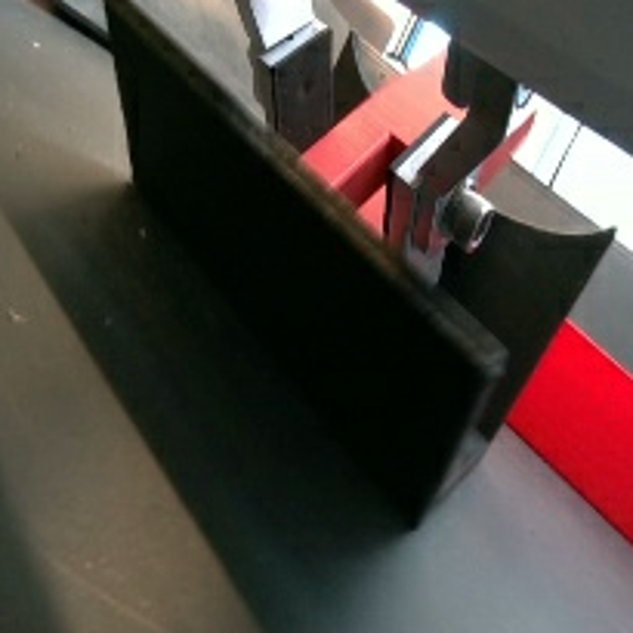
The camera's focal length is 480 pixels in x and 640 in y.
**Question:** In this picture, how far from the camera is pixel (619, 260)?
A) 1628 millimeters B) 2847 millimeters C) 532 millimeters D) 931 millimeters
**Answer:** C

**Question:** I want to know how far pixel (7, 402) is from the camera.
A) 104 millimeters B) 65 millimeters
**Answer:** B

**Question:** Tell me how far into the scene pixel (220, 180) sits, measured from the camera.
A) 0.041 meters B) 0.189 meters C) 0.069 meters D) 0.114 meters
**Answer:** D

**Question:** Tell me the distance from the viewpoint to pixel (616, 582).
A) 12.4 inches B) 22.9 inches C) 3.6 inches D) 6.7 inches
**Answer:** D

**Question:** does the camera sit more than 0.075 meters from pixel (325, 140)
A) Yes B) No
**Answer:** A

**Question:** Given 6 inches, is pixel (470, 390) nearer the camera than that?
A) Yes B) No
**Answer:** A

